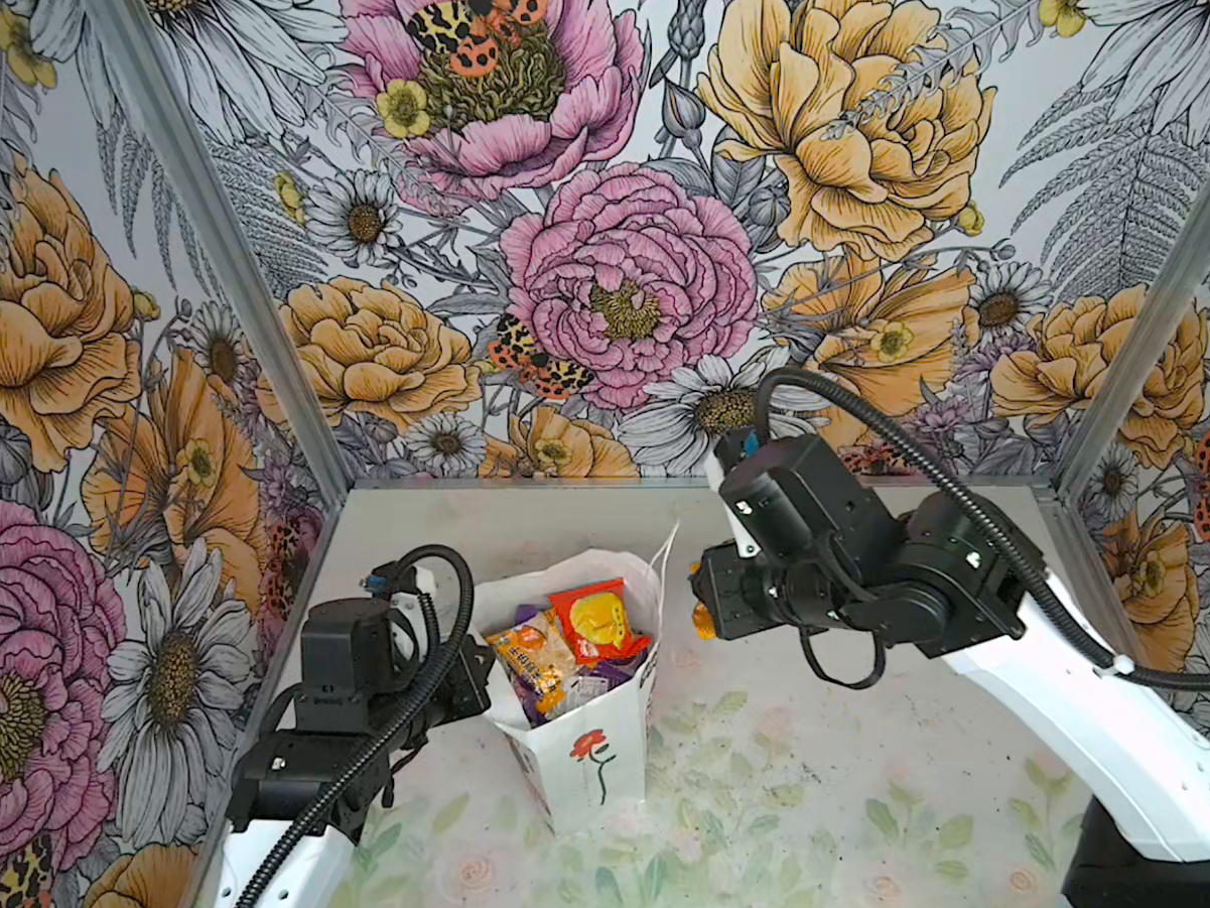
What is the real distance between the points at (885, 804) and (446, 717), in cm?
52.9
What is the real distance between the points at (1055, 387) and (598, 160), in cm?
73.3
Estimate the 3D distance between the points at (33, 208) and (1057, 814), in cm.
120.1
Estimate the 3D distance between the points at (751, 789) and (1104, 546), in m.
0.709
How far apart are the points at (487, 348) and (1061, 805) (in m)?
0.945
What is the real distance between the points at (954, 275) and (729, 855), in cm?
78.0
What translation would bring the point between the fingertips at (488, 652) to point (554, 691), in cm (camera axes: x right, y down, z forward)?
6.3, 4.1, 1.4
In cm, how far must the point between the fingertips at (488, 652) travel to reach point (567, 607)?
9.2
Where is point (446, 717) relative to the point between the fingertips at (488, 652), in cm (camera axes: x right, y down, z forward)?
-1.3, 4.3, -9.3
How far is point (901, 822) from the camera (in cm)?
88.4
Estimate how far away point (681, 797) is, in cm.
90.3
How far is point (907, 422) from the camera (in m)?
1.198
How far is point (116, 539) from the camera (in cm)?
76.7
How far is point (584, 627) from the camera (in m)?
0.785
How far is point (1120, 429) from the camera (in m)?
1.155
